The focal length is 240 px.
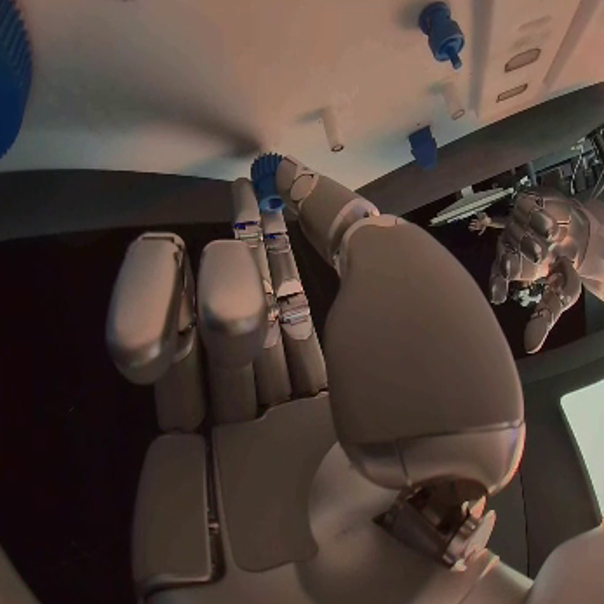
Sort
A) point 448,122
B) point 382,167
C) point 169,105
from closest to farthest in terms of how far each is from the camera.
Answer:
1. point 169,105
2. point 448,122
3. point 382,167

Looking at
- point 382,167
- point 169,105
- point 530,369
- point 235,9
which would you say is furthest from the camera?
point 530,369

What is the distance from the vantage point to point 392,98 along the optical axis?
0.339ft

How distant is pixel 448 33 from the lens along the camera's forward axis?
49 millimetres

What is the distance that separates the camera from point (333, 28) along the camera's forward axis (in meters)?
0.058

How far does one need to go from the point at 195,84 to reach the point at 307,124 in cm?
6.5

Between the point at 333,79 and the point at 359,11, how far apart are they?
3.2 centimetres

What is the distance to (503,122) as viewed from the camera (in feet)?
0.494

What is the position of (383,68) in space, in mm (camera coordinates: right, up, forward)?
(36, 85, 80)

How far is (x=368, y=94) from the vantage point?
0.320ft

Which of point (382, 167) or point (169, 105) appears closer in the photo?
point (169, 105)

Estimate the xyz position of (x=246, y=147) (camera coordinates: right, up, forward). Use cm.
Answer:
(-3.3, 6.8, 11.8)

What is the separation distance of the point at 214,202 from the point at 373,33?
6.50 inches

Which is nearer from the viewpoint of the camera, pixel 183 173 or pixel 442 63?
pixel 442 63

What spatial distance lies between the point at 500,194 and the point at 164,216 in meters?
1.581

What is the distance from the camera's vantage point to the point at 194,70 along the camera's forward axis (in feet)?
0.198

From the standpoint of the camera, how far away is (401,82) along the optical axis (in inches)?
3.56

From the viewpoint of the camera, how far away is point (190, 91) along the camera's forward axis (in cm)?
6.9

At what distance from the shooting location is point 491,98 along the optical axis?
0.095m

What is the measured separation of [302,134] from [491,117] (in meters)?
0.167

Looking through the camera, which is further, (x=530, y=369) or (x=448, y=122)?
(x=530, y=369)

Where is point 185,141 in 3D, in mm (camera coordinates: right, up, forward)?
(-58, 59, 95)

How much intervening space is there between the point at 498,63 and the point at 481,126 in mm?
114
